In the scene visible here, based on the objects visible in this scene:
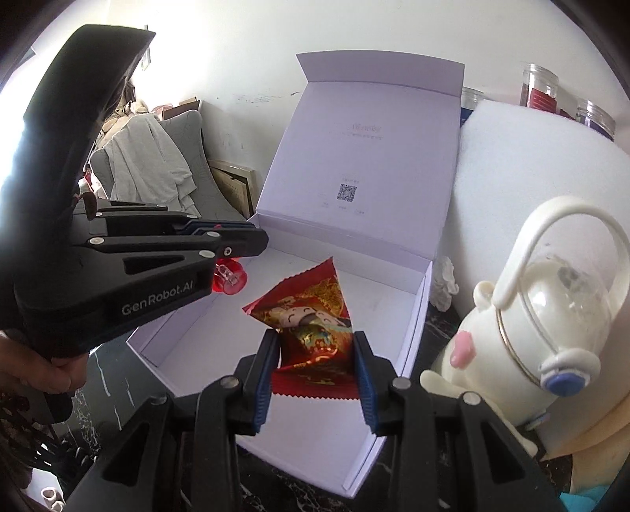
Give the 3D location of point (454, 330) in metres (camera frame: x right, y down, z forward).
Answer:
(0.156, 0.064, 0.231)

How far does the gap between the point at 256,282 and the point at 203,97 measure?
0.97 meters

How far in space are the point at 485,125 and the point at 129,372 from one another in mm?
489

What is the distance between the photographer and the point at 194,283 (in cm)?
8.9

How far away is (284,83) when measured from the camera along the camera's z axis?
0.49 m

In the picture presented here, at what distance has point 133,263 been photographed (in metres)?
0.07

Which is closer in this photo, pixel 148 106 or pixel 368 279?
pixel 368 279

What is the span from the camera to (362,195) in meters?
0.25

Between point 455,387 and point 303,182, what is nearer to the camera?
point 455,387

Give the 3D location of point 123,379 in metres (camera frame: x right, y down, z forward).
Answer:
(-0.220, 0.123, 0.195)

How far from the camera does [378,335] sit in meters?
0.23

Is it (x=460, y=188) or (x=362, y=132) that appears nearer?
(x=460, y=188)

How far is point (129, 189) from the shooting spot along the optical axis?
59.4 cm

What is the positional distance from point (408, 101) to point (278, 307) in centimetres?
29.5

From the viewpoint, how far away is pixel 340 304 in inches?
4.87

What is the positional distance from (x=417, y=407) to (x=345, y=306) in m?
0.07

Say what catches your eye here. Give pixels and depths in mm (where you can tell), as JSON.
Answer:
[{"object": "small red cellophane-wrapped candy", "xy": [229, 279], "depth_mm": 141}, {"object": "crinkled red foil snack packet", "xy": [313, 315], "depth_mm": 111}, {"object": "white cartoon-dog bottle", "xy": [543, 315]}]

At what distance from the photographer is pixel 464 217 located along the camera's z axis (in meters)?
0.21
